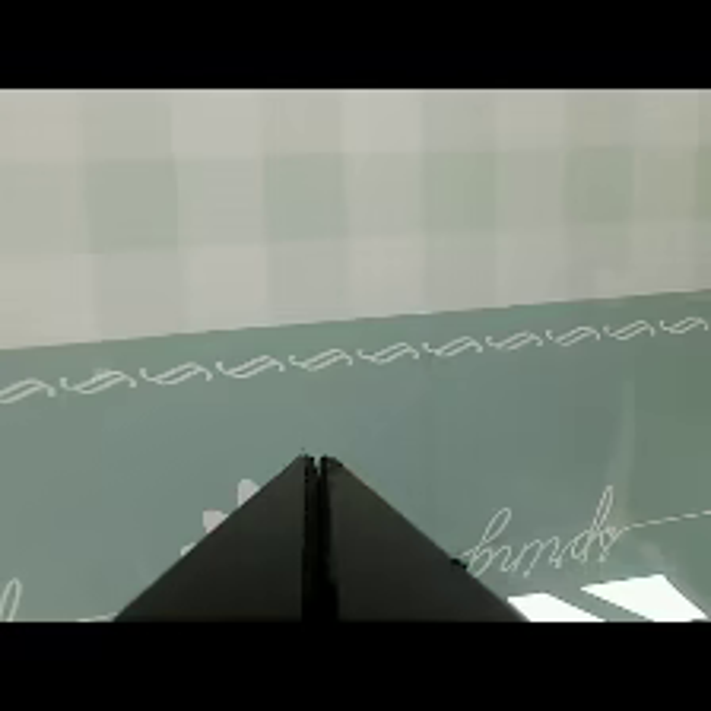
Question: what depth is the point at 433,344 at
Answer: Approx. 38.5 centimetres

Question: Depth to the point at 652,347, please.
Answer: Approx. 42.3 centimetres

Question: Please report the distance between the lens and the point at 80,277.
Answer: Approx. 33.4 centimetres

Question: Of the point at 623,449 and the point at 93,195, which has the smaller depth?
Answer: The point at 93,195

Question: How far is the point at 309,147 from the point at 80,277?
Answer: Approx. 11.9 centimetres

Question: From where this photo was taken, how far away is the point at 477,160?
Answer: Approx. 37.7 centimetres

